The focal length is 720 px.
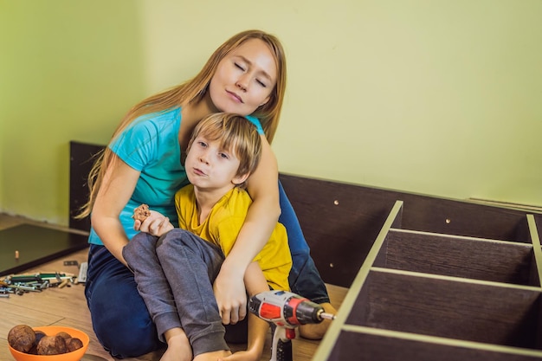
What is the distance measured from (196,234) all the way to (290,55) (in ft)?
2.53

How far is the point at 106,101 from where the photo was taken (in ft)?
9.03

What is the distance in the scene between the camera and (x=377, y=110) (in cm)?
231

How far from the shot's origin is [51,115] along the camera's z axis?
288 cm

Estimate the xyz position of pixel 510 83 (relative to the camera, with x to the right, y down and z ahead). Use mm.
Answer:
(714, -289, 2135)

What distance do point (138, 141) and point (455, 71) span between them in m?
0.98

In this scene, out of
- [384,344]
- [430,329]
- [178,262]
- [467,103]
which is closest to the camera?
[384,344]

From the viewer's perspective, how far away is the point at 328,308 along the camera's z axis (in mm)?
2053

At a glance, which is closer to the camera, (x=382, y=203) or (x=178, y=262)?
(x=178, y=262)

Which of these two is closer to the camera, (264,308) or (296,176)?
(264,308)

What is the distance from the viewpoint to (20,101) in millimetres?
2922

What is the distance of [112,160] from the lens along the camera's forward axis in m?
1.99

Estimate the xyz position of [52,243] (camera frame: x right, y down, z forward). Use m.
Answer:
(-0.81, 0.23, 2.65)

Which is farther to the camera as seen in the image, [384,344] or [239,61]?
[239,61]

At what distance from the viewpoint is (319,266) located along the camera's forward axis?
8.11 ft

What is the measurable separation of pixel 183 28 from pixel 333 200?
31.9 inches

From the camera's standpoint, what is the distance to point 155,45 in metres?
2.61

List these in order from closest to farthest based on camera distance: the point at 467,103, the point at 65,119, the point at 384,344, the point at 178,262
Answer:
the point at 384,344 < the point at 178,262 < the point at 467,103 < the point at 65,119

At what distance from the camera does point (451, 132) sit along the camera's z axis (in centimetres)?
223

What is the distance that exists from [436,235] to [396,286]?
39cm

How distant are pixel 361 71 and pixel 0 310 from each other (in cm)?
131

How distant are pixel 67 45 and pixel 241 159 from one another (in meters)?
1.22

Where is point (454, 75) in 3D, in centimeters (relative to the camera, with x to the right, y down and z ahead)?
(56, -32, 219)
